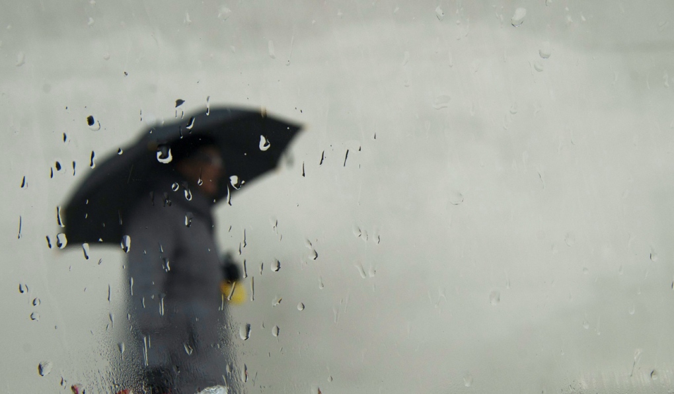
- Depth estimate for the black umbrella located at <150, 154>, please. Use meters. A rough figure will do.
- It's 2.42 m away.
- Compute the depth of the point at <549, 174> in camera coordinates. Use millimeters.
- Close to 2627 mm.
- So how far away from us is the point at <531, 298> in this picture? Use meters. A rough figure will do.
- That's 2.55 m.
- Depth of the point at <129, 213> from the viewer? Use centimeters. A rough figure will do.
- The point at <129, 213> sits about 241 cm away.
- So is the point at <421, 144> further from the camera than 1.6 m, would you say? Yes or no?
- yes
